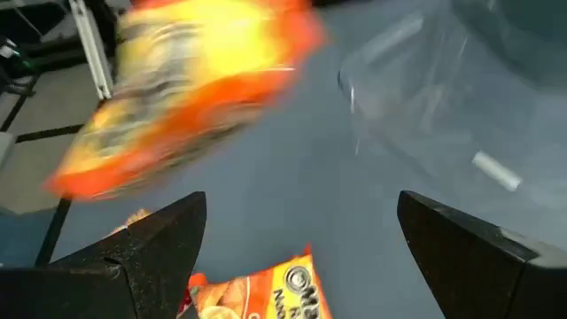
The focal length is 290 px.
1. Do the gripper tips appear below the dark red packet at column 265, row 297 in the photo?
No.
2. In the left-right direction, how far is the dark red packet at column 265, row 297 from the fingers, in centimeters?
Left by 2.4 centimeters.
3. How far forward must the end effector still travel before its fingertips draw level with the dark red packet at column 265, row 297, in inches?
3.1 inches.
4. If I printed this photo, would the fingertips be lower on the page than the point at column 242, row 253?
No.
